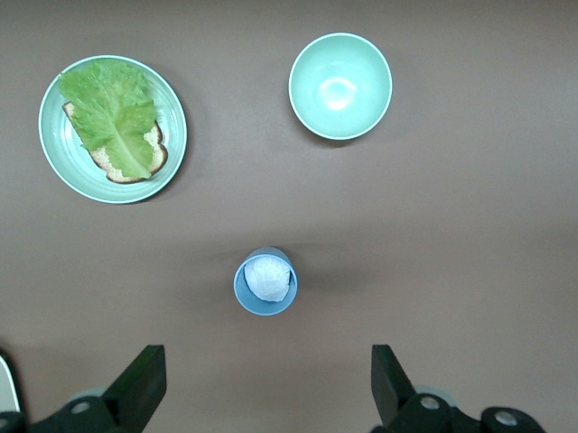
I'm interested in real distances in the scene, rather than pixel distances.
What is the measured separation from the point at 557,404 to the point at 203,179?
2.261 ft

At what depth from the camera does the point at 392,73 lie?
0.506 m

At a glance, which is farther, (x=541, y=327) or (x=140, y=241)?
(x=541, y=327)

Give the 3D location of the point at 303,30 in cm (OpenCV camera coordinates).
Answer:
(1.7, -27.1, 49.5)

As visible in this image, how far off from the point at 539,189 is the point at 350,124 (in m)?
0.315

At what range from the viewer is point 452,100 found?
0.514 m

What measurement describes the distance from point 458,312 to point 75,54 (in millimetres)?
692

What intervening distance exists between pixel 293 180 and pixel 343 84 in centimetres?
15.4

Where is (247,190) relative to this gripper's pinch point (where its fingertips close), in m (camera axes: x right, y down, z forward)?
(-0.055, -0.106, 0.357)

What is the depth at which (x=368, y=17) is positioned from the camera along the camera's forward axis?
0.495m

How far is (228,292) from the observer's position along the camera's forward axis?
541 mm

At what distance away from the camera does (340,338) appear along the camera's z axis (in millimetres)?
557

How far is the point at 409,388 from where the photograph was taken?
4.55 inches

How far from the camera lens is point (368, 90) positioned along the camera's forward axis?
0.486 m

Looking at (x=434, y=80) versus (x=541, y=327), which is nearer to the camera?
(x=434, y=80)

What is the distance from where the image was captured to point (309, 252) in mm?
537

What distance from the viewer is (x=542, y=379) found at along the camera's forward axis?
0.578 m

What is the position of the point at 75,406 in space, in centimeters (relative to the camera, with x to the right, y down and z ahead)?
(-6.4, 5.5, 10.3)

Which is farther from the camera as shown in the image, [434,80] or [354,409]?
[354,409]

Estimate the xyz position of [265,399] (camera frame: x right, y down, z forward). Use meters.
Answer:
(-0.042, 0.291, 0.566)

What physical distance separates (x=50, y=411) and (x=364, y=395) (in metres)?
0.507

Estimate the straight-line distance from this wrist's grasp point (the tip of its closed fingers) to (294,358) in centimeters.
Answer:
42.5

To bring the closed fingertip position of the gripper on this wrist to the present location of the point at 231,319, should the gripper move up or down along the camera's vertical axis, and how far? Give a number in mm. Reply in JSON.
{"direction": "down", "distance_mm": 93}

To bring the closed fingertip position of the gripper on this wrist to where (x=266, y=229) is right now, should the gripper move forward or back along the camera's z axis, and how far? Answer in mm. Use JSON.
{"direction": "forward", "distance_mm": 366}

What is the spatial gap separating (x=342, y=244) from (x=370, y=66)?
257 millimetres
